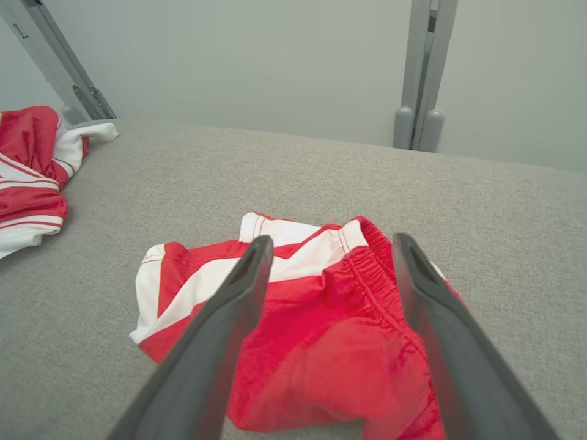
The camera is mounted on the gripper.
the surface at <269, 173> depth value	37.9 cm
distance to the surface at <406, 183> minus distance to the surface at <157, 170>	-7.6 cm
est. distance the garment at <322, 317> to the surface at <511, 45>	61.6 cm
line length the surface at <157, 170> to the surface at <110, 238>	11.2 cm
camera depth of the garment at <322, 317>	19.9 cm
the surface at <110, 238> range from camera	34.3 cm
